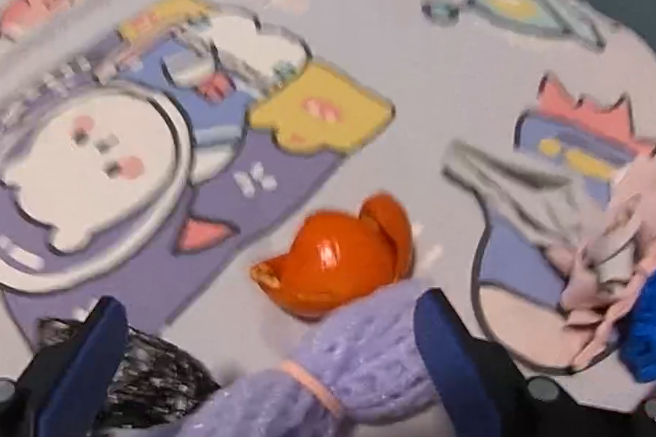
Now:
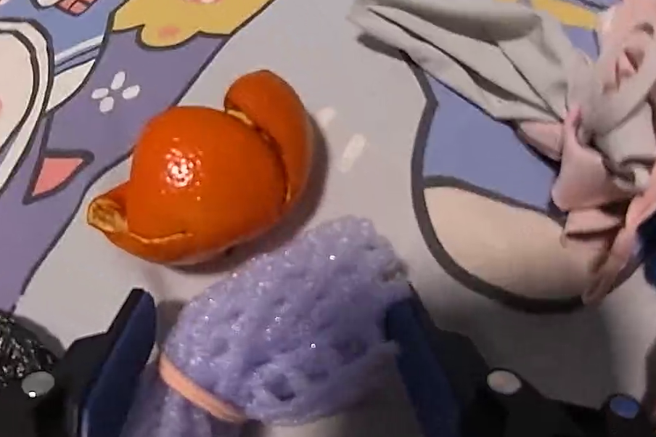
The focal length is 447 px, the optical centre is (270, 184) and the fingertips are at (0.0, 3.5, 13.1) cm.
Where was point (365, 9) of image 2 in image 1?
[453, 154]
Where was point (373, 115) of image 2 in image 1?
[449, 232]
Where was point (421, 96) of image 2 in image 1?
[482, 221]
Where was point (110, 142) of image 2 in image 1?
[253, 221]
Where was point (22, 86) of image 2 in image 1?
[164, 154]
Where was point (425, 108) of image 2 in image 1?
[484, 230]
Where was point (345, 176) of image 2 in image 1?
[426, 271]
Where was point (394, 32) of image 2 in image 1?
[470, 173]
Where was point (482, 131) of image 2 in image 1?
[521, 251]
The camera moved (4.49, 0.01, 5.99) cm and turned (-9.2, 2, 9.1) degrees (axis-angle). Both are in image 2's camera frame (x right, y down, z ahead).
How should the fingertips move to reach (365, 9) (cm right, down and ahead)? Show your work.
Same point in image 1: (453, 154)
Lens distortion: too large to triangulate
Depth: about 15.5 cm
Right of the camera: about 3.5 cm
Down from the camera: about -6.5 cm
Offset = (right, down, depth) - fingertips = (3.5, -6.5, 15.5) - (0.0, 3.5, 13.1) = (3.5, -10.0, 2.4) cm
Would closing now pinch that exact spot? no
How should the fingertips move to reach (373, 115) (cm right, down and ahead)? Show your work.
Same point in image 1: (449, 232)
Lens distortion: too large to triangulate
Depth: about 14.7 cm
Right of the camera = (x - centre x) * depth / focal length = (373 - 270) * 14.7 / 447 = 3.4 cm
Down from the camera = (y - centre y) * depth / focal length = (115 - 184) * 14.7 / 447 = -2.3 cm
Offset = (right, down, depth) - fingertips = (3.4, -2.3, 14.7) - (0.0, 3.5, 13.1) = (3.4, -5.8, 1.6) cm
Would closing now pinch that exact spot? no
